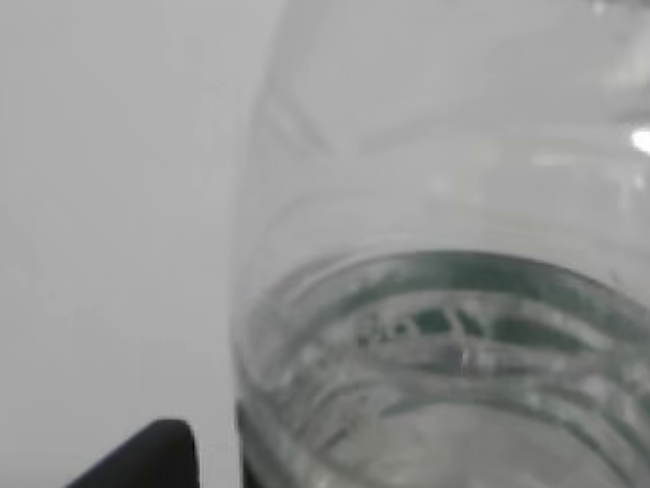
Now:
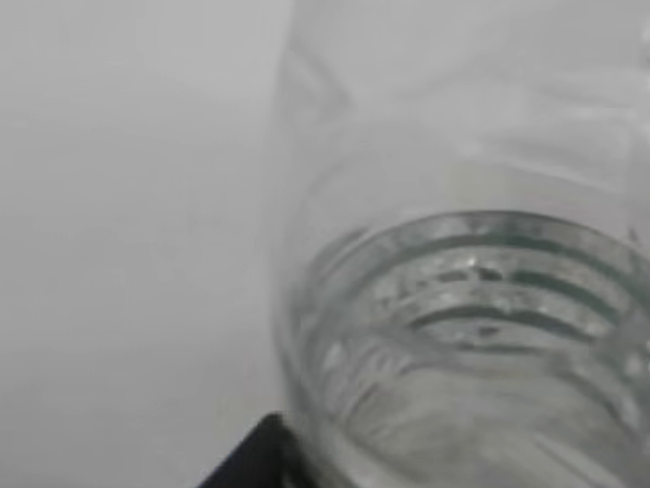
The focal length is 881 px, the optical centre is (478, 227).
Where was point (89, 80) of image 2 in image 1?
[201, 93]
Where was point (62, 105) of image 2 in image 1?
[176, 115]
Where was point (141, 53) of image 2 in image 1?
[249, 70]
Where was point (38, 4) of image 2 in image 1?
[156, 18]
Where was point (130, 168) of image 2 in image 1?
[237, 179]
